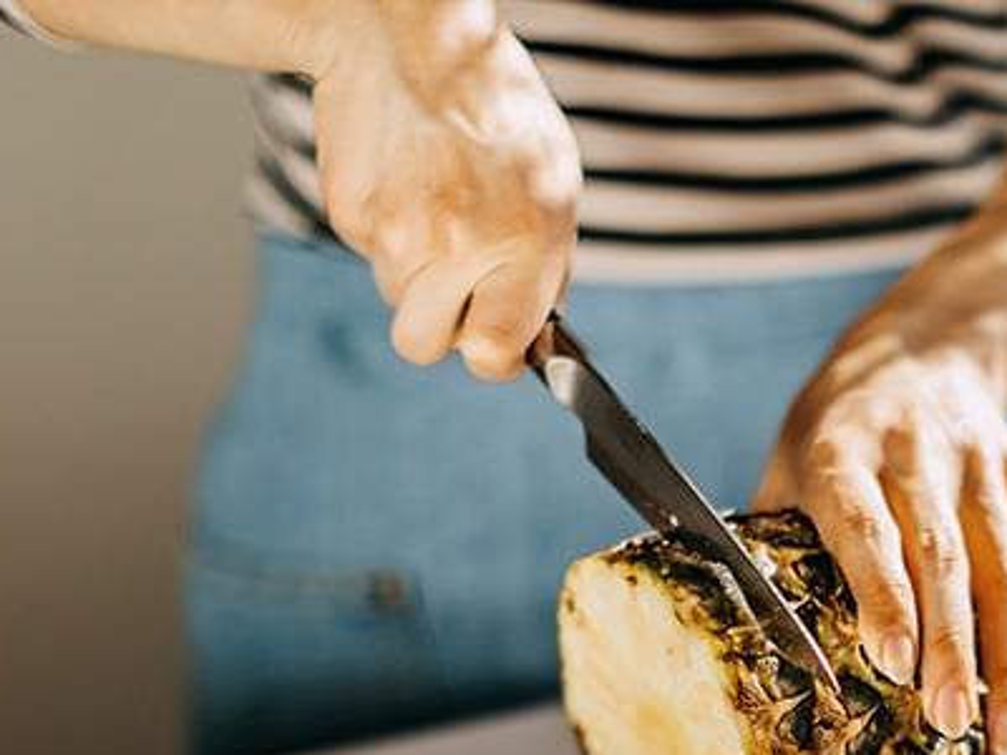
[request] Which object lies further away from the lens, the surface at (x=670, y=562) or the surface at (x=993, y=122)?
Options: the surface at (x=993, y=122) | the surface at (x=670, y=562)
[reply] the surface at (x=993, y=122)
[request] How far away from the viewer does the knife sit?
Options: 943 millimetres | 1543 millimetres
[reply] 943 millimetres
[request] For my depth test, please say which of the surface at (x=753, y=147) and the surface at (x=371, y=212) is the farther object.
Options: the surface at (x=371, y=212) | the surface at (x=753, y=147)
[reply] the surface at (x=753, y=147)
